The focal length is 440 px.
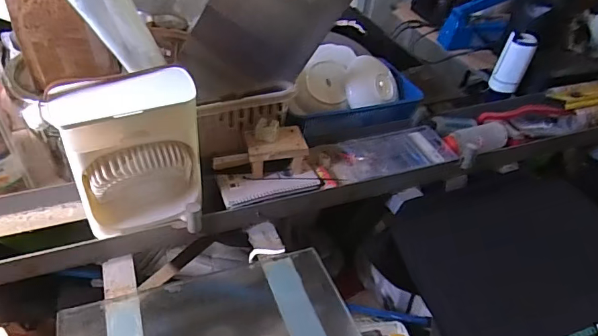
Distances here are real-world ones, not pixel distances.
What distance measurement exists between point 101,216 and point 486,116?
2.757ft

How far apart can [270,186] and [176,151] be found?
0.19m

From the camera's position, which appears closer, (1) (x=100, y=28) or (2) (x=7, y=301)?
(1) (x=100, y=28)

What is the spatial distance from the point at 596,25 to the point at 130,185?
1.36m

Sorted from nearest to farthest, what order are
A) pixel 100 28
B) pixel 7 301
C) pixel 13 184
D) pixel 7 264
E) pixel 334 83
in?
pixel 100 28, pixel 7 264, pixel 13 184, pixel 334 83, pixel 7 301

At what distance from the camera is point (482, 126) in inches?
38.68

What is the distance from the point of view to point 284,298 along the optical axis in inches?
26.23

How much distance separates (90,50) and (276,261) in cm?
44.2

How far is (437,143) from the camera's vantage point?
94.8cm

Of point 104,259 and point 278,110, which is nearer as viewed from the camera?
point 104,259

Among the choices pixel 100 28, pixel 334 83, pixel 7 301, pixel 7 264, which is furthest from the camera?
pixel 7 301

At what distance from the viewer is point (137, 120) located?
60.9 cm

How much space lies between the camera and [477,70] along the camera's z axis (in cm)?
130.6

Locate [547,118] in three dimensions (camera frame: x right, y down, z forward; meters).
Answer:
(0.582, -0.115, 1.094)

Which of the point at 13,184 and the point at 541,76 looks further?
the point at 541,76

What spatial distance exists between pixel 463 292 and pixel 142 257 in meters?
0.76

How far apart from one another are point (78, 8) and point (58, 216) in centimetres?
39.2

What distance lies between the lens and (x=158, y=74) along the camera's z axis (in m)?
0.65

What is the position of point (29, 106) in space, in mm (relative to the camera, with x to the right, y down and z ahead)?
(-414, -95, 645)

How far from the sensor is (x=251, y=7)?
0.71 metres

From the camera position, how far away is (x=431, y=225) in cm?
106.9

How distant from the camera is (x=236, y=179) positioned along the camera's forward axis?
0.81 metres

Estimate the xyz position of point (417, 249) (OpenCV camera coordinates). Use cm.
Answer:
(28.7, 20.0, 109.1)
